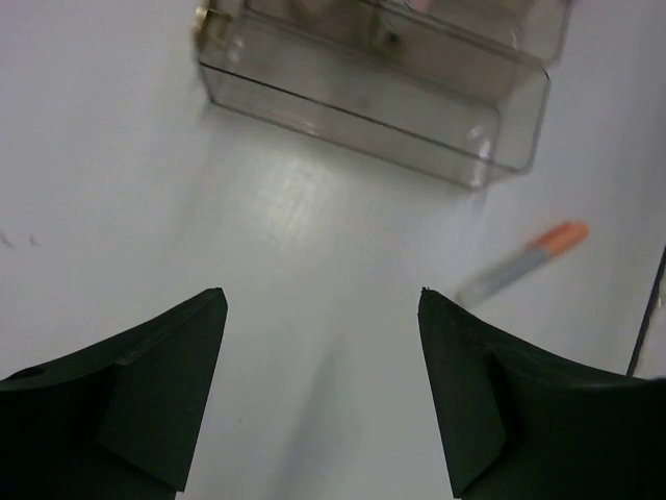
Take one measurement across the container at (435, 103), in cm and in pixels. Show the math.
Real size ≈ 25.7 cm
Opposite edges: (199, 22), (538, 133)
Apparent size = √((538 − 199)² + (133 − 22)²) = 357 px
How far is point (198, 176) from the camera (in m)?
0.295
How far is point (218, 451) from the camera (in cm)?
28.2
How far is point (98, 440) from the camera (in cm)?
7.3
